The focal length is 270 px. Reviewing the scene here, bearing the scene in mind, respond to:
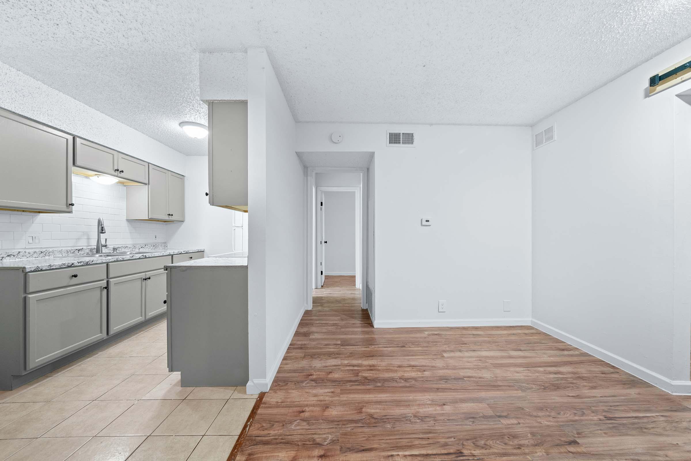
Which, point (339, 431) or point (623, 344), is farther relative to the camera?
point (623, 344)

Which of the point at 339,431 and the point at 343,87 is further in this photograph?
the point at 343,87

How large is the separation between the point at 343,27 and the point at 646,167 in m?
2.54

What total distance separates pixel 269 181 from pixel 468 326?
2.88 meters

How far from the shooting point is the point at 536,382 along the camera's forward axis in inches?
81.8

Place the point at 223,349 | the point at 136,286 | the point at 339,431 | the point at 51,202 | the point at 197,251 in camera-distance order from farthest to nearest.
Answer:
the point at 197,251, the point at 136,286, the point at 51,202, the point at 223,349, the point at 339,431

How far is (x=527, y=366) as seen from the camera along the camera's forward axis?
233cm

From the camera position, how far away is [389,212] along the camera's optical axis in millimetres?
3352

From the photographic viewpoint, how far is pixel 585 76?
2.34 metres

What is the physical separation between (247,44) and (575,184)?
323 centimetres

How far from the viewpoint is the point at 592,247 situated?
2572mm

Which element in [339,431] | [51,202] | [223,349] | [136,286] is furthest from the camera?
[136,286]

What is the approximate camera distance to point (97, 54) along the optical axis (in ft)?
6.79

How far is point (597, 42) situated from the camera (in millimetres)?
1920

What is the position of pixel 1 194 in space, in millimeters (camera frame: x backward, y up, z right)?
(-2131, 276, -2673)

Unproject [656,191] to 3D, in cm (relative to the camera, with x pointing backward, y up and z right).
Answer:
(-207, 30, 235)

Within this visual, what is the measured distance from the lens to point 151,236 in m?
4.25

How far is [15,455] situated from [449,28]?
345cm

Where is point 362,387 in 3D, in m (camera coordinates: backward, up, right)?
(-2.02, -1.16, 0.13)

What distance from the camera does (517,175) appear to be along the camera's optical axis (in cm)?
339

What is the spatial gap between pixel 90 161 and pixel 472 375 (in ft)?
13.8

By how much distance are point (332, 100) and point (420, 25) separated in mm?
1195

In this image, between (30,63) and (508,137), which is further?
(508,137)
